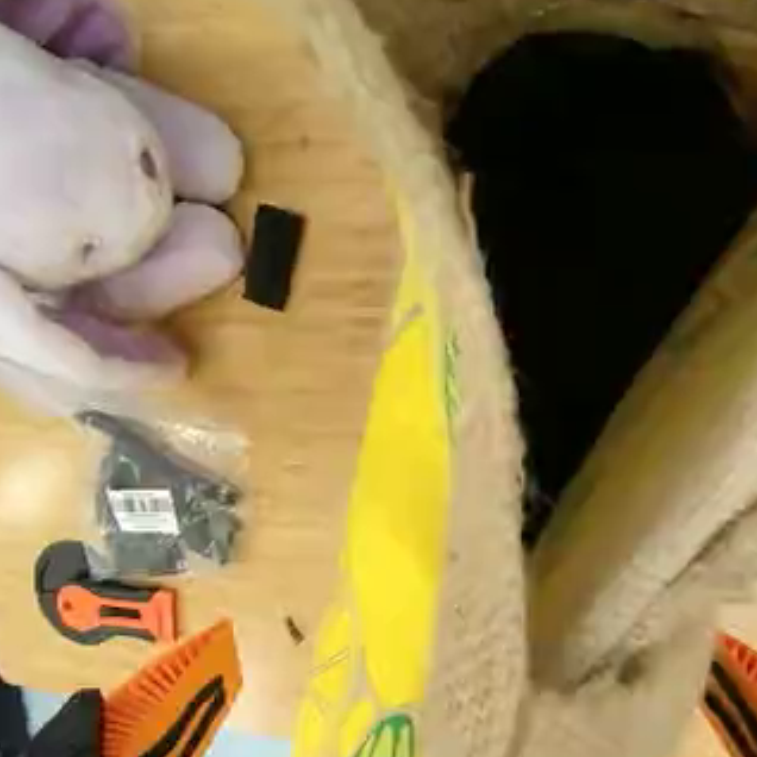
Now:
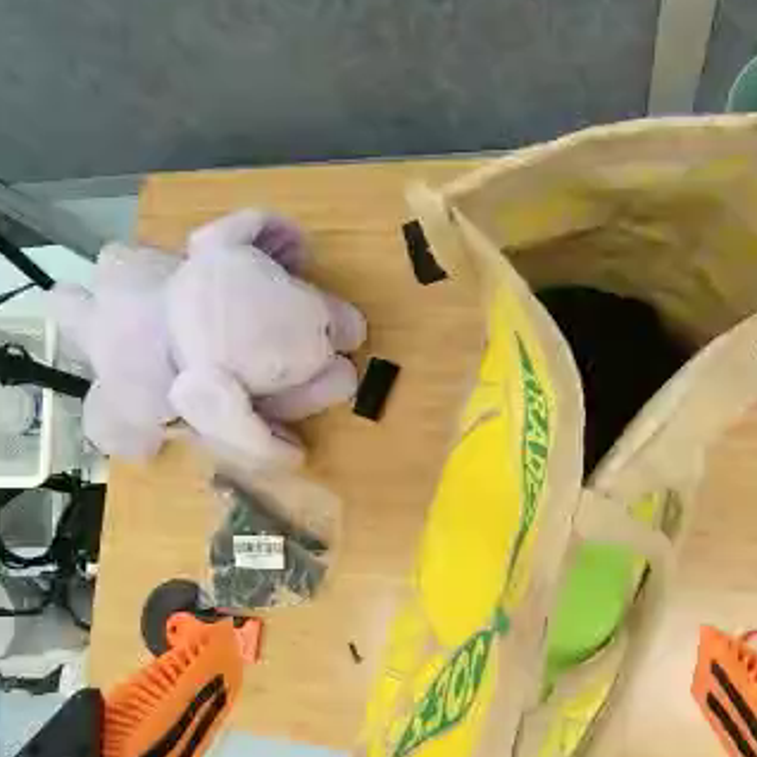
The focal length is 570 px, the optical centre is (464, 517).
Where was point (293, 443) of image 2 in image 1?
[153, 355]
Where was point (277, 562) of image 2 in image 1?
[168, 523]
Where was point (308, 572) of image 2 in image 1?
[218, 530]
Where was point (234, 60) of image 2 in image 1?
out of view
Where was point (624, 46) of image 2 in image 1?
out of view
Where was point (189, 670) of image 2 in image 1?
on the gripper
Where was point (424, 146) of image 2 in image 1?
out of view
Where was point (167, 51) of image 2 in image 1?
out of view
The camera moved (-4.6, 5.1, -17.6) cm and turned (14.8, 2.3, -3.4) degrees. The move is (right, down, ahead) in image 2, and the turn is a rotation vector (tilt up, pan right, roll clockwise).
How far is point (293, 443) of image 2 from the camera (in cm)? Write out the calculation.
Match in image 1: (153, 355)
Lens distortion: small
With the camera's turn undone = (153, 355) rotated by (-14.8, -2.3, 3.4) degrees = (142, 486)
Parallax in x = 142 - 293 = -151 px
Pixels from centre = 142 - 464 = -322 px
Depth = (focal length · move right - pixels from centre · move ahead) / parallax = (570 · (-4.6) - (-322) · (-17.6)) / (-151) = (-2622 - 5667.2) / (-151) = -8289.2 / (-151) = 54.9 cm
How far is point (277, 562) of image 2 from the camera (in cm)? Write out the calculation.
Match in image 1: (168, 523)
Lens distortion: small
With the camera's turn undone = (168, 523) rotated by (-14.8, -2.3, 3.4) degrees = (123, 656)
Parallax in x = 123 - 277 = -154 px
Pixels from centre = 123 - 464 = -341 px
Depth = (focal length · move right - pixels from centre · move ahead) / parallax = (570 · (-4.6) - (-341) · (-17.6)) / (-154) = (-2622 - 6001.6) / (-154) = -8623.6 / (-154) = 56.0 cm
